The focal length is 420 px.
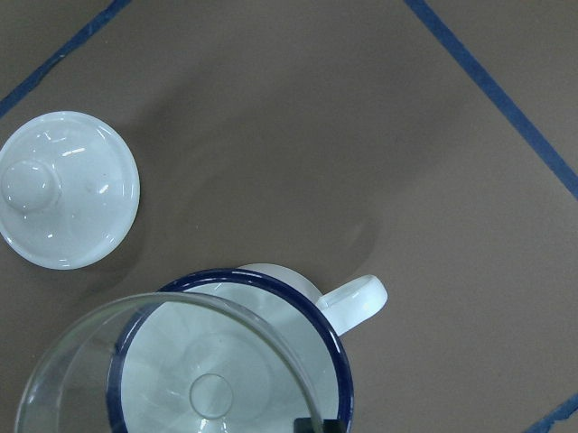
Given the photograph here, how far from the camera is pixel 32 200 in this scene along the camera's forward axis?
0.26 metres

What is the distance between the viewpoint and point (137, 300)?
0.648ft

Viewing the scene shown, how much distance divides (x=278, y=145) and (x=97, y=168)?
0.12m

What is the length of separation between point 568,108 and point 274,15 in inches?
7.73

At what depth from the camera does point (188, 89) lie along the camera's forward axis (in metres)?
0.29

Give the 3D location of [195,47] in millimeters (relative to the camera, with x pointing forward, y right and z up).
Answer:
(286, -64, 117)

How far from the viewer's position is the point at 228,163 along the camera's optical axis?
28.2 centimetres

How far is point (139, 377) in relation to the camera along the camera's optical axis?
208 mm

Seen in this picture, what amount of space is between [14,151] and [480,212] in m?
0.30

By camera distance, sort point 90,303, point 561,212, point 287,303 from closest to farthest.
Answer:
point 287,303, point 561,212, point 90,303

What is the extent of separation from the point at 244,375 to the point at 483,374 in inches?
6.12

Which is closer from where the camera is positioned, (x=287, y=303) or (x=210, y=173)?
(x=287, y=303)

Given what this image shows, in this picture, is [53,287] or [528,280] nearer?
[528,280]

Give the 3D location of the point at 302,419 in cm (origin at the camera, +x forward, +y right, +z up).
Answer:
(18.2, 0.6, -8.8)

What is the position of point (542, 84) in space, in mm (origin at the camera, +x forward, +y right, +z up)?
(260, 158, 84)

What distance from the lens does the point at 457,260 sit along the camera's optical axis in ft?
0.86

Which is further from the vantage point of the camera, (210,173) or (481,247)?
(210,173)

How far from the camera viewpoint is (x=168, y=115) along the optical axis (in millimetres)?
288

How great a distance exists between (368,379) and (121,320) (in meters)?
0.16

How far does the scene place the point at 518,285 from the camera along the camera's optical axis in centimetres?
25.9

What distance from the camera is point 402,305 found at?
0.877 feet

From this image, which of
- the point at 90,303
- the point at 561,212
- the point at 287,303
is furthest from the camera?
the point at 90,303

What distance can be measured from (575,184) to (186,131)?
0.821ft
